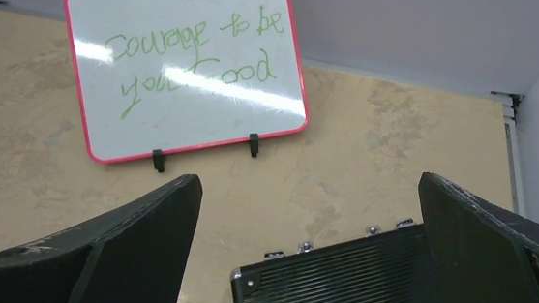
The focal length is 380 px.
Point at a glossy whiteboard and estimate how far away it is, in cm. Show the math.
Pixel: (187, 61)
Edges: (76, 77), (296, 43)
Apparent span = √((296 - 76)² + (77 - 43)²) = 223 px
Physical span ≈ 34.6 cm
Depth = focal length · physical span / apparent span = 380 · 34.6 / 223 = 59.0 cm
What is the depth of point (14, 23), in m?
0.792
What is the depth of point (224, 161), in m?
0.620
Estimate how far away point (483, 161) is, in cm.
64.2
